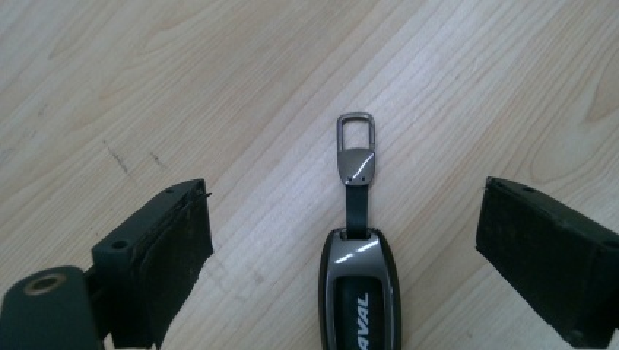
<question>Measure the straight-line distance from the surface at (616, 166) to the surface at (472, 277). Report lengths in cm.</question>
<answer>9.1 cm</answer>
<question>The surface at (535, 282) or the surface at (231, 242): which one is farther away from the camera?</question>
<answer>the surface at (231, 242)</answer>
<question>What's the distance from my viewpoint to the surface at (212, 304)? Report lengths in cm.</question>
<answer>18.8 cm</answer>
